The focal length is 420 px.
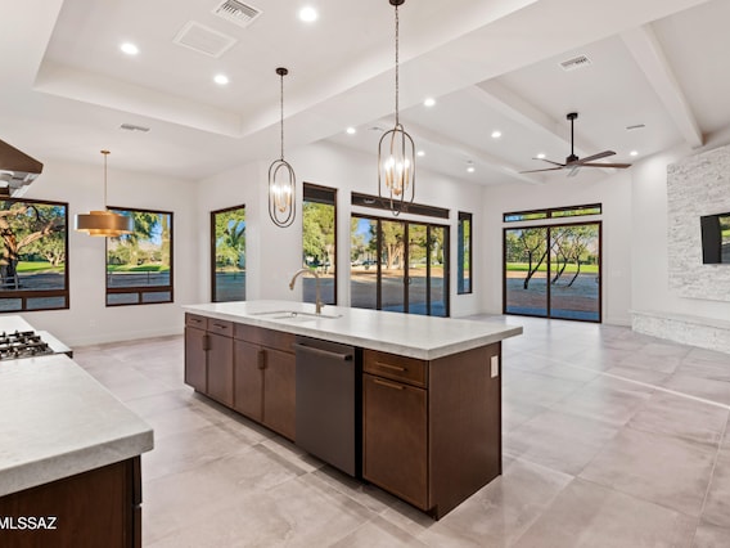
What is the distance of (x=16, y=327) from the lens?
8.99 feet

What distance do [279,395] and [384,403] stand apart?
1050 mm

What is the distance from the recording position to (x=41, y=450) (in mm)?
907

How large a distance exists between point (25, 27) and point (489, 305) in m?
10.3

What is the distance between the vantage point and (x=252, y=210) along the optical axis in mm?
6600

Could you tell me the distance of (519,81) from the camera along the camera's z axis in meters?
4.88

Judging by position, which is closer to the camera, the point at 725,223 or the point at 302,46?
the point at 302,46

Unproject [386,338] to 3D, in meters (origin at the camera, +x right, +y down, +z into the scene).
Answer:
(0.12, 0.36, 2.33)

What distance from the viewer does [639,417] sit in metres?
3.61

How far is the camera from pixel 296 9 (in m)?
3.25

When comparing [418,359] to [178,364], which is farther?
[178,364]

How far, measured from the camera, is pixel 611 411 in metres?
3.77

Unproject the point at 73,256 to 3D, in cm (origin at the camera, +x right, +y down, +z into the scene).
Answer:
(-472, -28, 674)

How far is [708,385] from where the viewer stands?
4.59 metres

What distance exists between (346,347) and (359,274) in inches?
214

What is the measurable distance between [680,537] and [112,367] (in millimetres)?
5761

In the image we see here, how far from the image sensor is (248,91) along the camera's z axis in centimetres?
472

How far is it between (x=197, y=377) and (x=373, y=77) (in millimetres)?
3261

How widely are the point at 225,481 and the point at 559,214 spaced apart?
9552 millimetres

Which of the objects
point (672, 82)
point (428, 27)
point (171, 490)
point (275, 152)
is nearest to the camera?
point (171, 490)

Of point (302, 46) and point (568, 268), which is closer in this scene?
point (302, 46)

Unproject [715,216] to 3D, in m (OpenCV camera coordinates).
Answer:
(5.47, -0.89, 6.70)

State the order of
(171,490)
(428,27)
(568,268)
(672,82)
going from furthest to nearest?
1. (568,268)
2. (672,82)
3. (428,27)
4. (171,490)
